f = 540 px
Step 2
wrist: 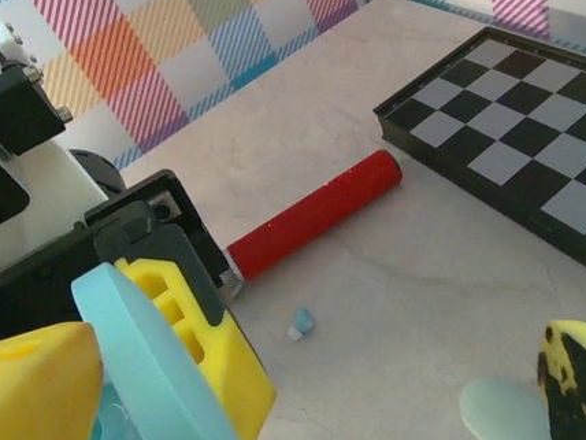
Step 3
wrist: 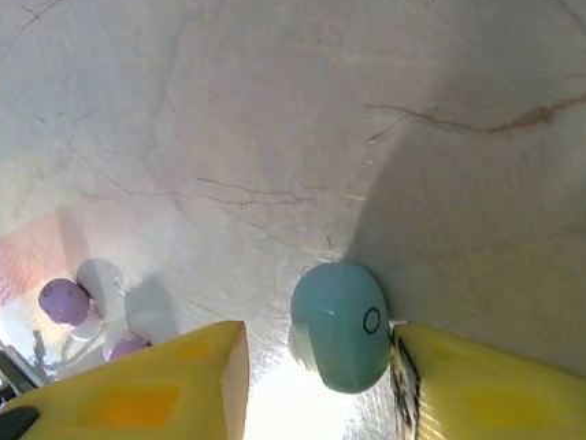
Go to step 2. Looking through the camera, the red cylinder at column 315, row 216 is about 0.520 meters away.
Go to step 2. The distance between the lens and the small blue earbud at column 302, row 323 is 0.459 meters.
